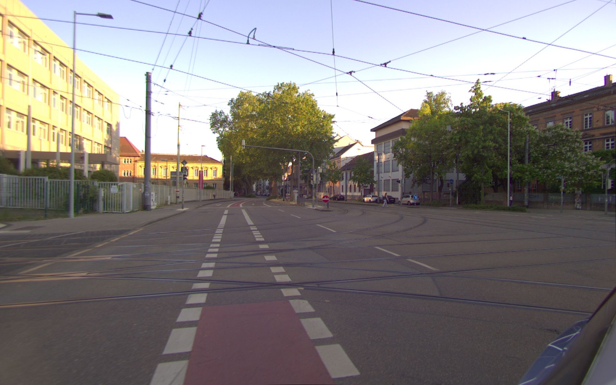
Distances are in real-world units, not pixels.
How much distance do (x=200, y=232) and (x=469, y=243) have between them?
9.54 m

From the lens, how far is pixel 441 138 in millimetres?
41239

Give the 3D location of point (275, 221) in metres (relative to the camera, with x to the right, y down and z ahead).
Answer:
(-1.55, 1.70, 17.39)

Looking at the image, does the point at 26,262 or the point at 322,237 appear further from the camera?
the point at 322,237

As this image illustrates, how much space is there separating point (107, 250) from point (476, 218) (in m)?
20.7

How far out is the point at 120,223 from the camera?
15.1 metres

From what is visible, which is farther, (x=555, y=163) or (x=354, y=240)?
(x=555, y=163)

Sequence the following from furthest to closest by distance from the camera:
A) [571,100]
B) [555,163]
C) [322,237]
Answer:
[571,100]
[555,163]
[322,237]

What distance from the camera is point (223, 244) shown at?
9.41 m

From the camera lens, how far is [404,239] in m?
10.5

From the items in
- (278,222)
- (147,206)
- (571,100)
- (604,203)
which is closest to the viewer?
(278,222)

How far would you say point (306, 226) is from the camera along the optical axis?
1490 centimetres

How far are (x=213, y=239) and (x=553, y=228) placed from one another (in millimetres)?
14754

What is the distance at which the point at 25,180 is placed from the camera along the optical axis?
62.7 ft

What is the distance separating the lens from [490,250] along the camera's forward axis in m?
8.59

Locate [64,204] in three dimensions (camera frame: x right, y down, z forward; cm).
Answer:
(-1457, 90, 1941)

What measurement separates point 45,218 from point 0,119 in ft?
88.9

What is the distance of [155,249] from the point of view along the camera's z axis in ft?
28.4

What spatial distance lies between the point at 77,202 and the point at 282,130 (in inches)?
919

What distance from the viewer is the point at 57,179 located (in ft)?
67.4

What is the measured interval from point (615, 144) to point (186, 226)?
2209 inches

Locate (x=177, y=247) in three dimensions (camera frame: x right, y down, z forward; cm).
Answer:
(-354, 158, 894)

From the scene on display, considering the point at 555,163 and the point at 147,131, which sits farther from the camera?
the point at 555,163
